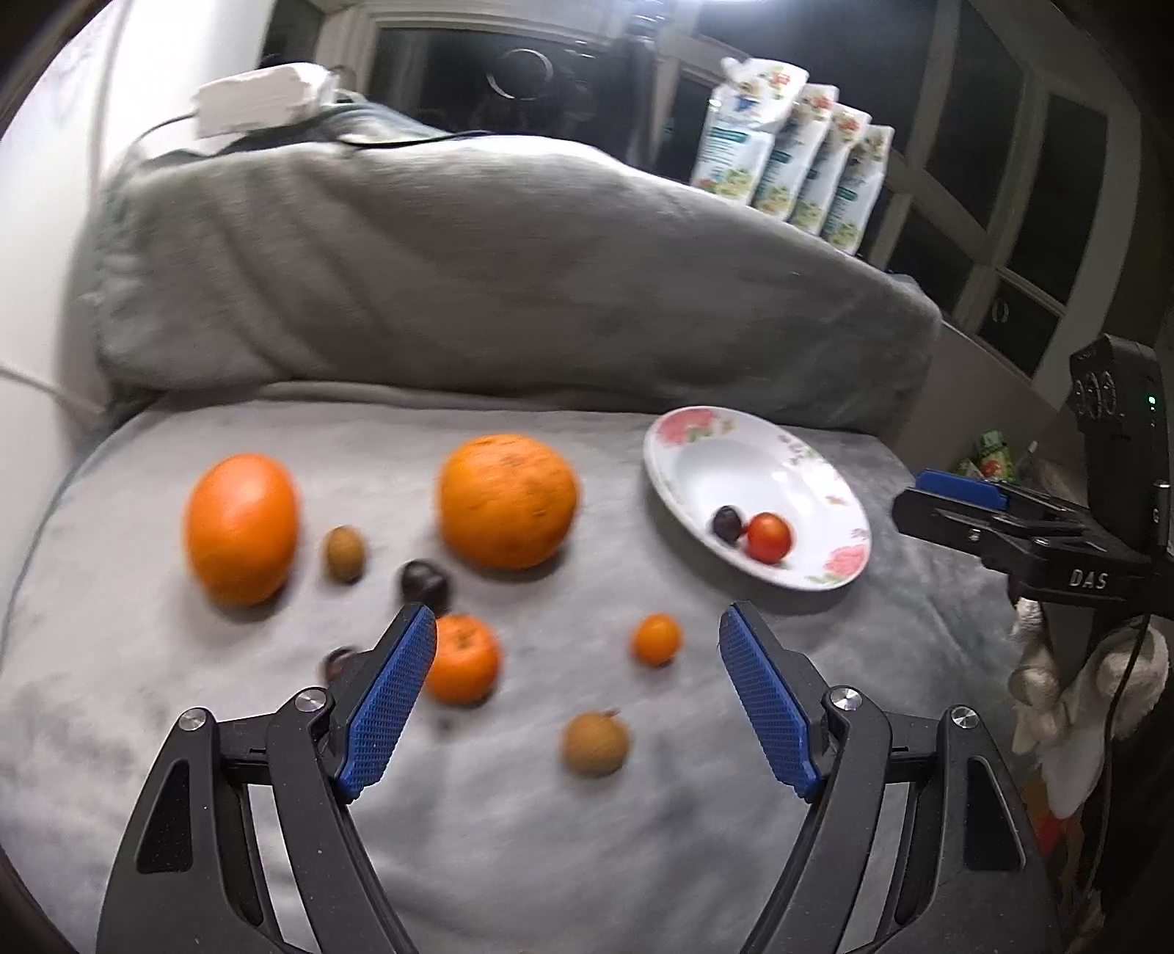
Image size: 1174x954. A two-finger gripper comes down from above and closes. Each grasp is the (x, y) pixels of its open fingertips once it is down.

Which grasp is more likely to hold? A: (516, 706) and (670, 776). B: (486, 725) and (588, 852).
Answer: A

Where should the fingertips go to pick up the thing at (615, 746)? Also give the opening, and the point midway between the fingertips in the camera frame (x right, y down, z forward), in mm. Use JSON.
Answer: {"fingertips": [[544, 713], [638, 781]], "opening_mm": 49, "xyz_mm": [5, 107, 163]}

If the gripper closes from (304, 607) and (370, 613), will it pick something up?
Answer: No

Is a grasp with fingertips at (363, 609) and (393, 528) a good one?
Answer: No

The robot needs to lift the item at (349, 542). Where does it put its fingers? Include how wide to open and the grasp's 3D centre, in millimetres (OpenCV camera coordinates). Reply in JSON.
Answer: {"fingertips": [[307, 573], [387, 553]], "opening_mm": 45, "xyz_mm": [-117, 38, 206]}

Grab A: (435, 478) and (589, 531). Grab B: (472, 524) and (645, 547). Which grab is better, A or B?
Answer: A

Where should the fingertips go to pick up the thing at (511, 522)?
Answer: [[421, 500], [591, 522]]

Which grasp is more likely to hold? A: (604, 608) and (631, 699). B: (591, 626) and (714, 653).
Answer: B

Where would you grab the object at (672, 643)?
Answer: [[615, 622], [691, 669]]

